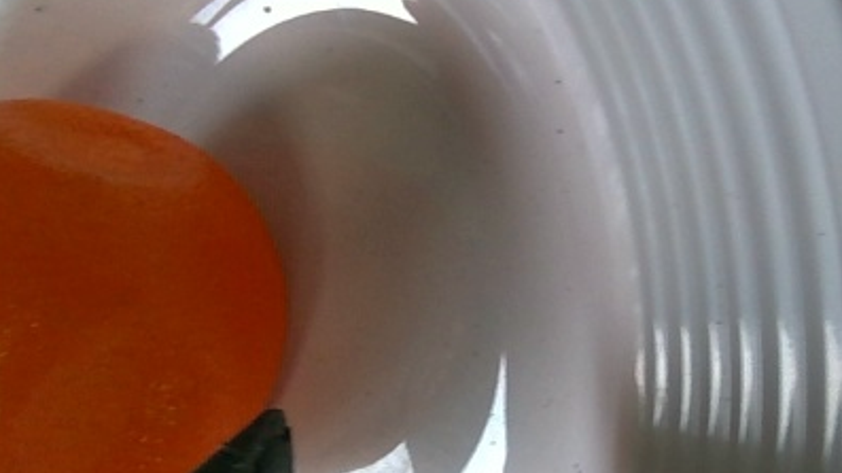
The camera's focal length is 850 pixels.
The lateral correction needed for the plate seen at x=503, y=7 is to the left.
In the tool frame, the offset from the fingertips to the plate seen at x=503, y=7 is 10 millimetres left, 43 millimetres up and 30 millimetres forward.
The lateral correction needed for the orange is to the left.
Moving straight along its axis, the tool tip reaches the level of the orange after 19 millimetres.
